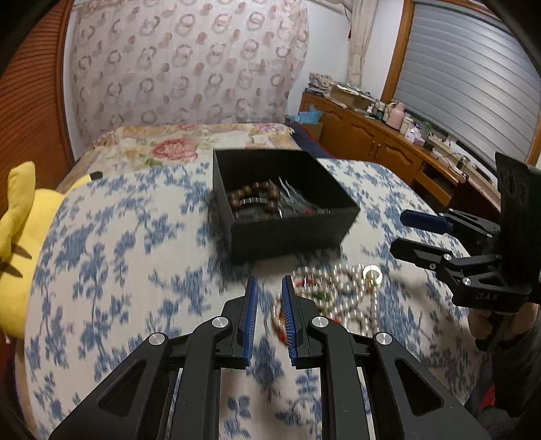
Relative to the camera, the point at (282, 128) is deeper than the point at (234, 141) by 26 cm.
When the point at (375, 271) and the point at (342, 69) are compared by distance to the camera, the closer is the point at (375, 271).
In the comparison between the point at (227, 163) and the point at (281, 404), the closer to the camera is the point at (281, 404).
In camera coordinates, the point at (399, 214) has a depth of 31 cm.
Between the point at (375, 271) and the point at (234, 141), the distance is 107 cm.
